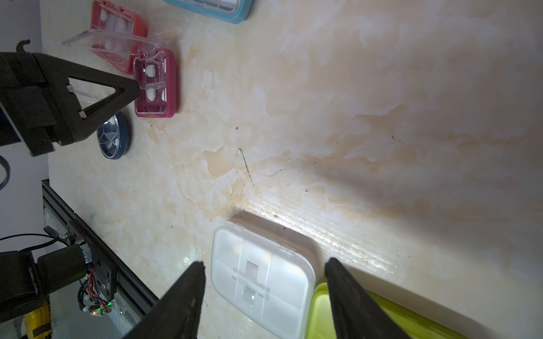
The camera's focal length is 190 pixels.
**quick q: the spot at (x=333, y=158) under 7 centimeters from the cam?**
no

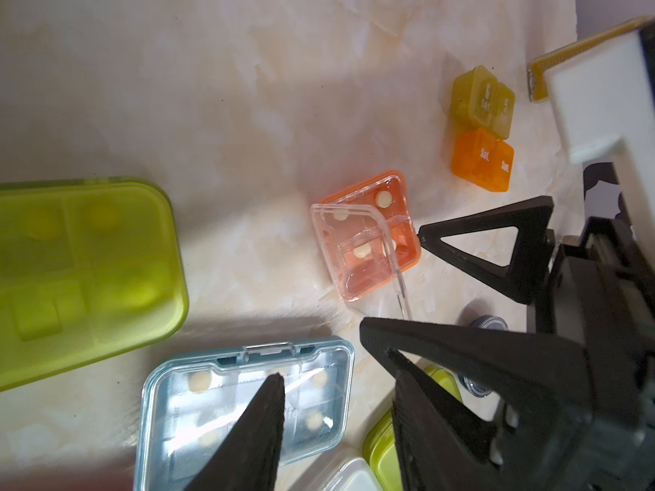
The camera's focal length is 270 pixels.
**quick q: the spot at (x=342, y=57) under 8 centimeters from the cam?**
no

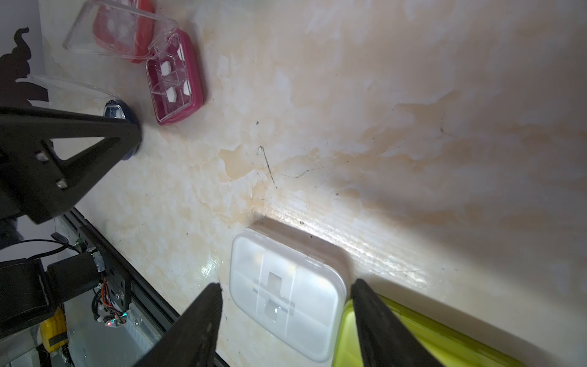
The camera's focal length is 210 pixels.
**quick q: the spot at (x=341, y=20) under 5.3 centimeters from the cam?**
no

